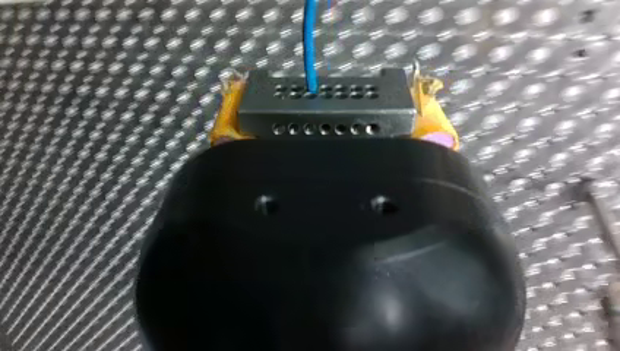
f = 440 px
* **camera range gap pixel (163,76) over the dark connector at pixel (326,92) (m):** 0.209
* **depth to pixel (553,69) (m):** 0.246
* **pixel (442,25) range from camera (m):** 0.256
